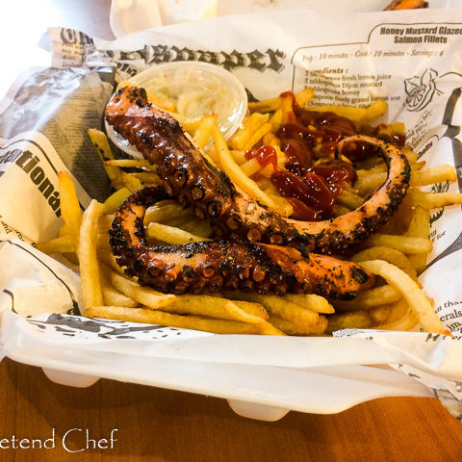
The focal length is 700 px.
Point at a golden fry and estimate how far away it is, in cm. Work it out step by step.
Location: (172, 320)
Edge pixels: (88, 310), (261, 331)
Apparent span = √((261 - 88)² + (331 - 310)²) = 174 px
True span ≈ 8.1 cm
Distance from the camera = focal length · true span / apparent span = 700 · 8.1 / 174 = 32.6 cm
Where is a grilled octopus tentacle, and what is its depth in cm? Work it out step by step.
Location: (232, 202)
Edge pixels: (108, 121), (379, 225)
Apparent span = √((379 - 108)² + (225 - 121)²) = 290 px
True span ≈ 14.7 cm
Distance from the camera = focal length · true span / apparent span = 700 · 14.7 / 290 = 35.5 cm
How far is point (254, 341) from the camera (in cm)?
29.8
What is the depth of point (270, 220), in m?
0.350
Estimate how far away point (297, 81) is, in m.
0.482
